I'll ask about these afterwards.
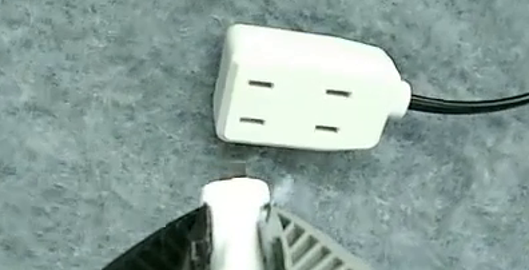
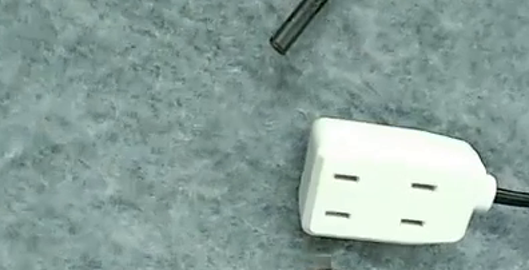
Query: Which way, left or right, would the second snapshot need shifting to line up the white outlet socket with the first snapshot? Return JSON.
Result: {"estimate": "left"}
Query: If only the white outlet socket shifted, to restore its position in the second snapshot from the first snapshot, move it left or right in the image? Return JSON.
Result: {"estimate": "right"}
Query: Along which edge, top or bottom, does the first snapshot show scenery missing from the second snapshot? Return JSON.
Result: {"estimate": "bottom"}
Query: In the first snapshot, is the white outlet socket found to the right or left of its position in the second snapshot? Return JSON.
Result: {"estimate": "left"}
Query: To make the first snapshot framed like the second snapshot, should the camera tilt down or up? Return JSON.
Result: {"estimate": "up"}
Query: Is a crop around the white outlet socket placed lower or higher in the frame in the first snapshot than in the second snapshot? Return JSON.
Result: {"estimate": "higher"}
